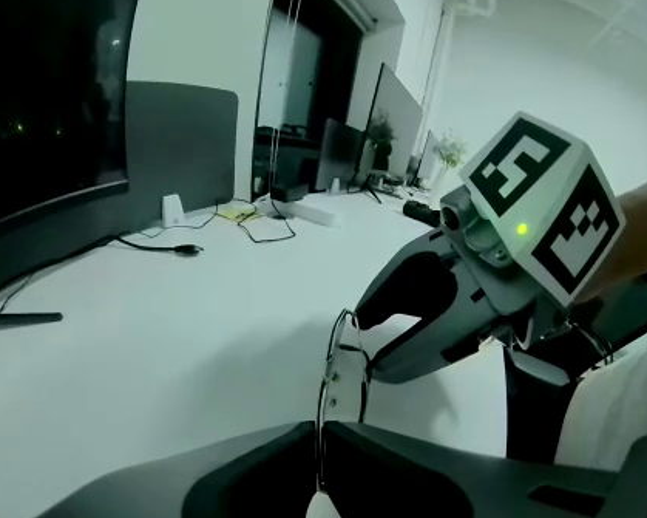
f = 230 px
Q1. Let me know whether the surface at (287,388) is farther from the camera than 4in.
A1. Yes.

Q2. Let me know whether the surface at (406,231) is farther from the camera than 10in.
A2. Yes.

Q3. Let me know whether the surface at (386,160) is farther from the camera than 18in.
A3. Yes.

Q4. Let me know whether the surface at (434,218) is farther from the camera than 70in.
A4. No.

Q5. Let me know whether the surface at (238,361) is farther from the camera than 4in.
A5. Yes.

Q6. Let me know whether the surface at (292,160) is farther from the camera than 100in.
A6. No.

